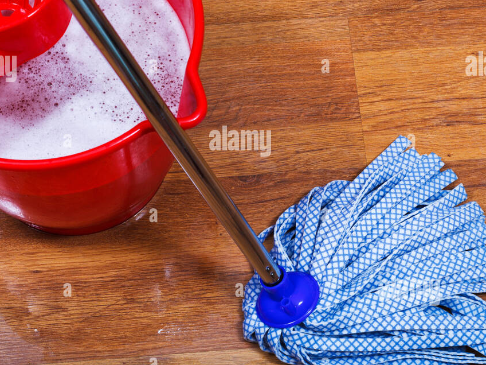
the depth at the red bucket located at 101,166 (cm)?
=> 92.6 centimeters
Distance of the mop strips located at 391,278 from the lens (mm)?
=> 1060 millimeters
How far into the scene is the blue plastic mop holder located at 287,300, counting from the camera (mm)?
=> 1033 millimeters
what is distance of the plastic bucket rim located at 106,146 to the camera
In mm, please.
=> 897 millimeters
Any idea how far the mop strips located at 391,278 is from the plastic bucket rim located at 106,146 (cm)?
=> 33.1 centimeters
